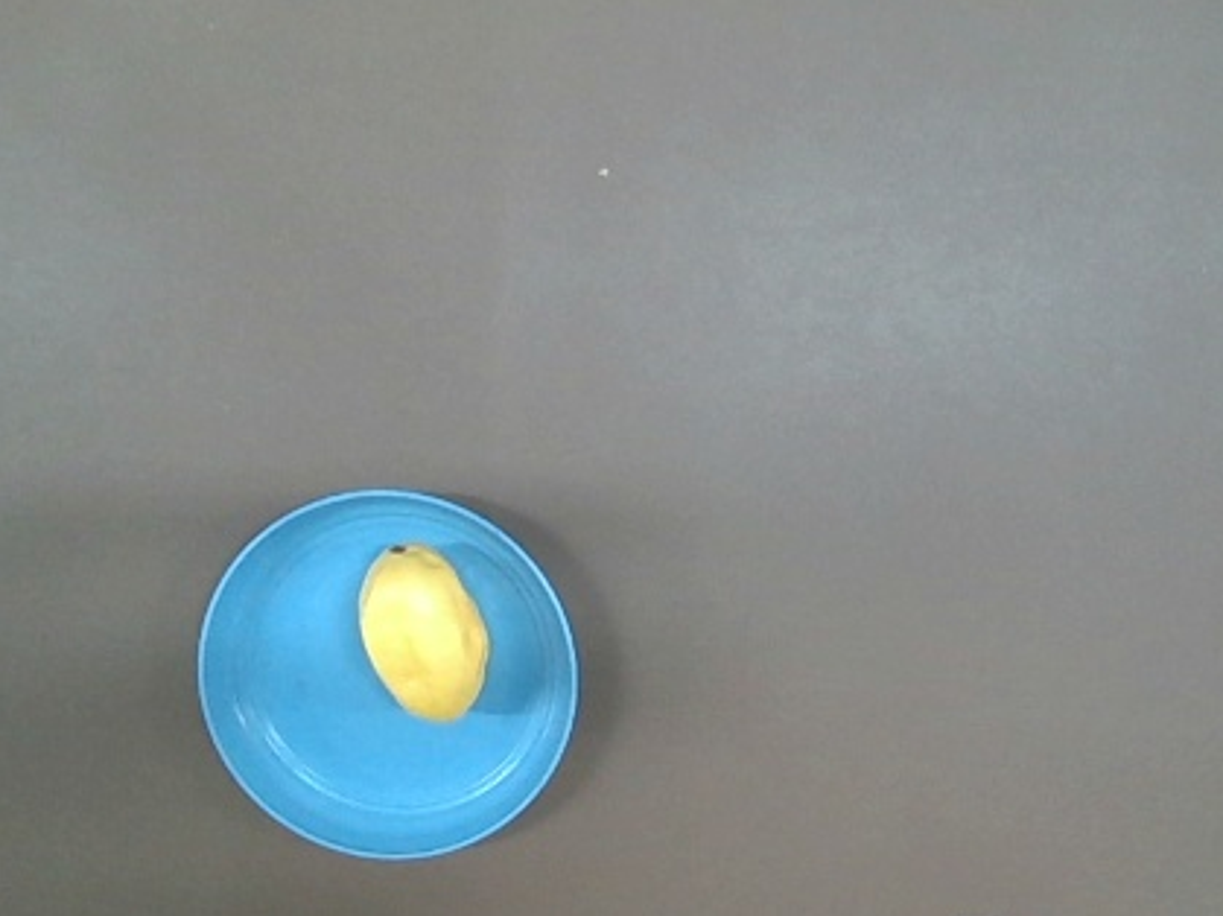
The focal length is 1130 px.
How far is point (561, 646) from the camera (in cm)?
58.7
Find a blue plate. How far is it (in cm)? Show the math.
Location: (375, 780)
Edges: (199, 675), (576, 675)
Apparent size = 576 − 199 = 377 px
Actual size ≈ 19.7 cm
Depth = focal length × actual size / apparent size = 1130 × 19.7 / 377 = 59.0 cm
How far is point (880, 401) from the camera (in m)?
0.59
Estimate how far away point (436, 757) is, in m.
0.61
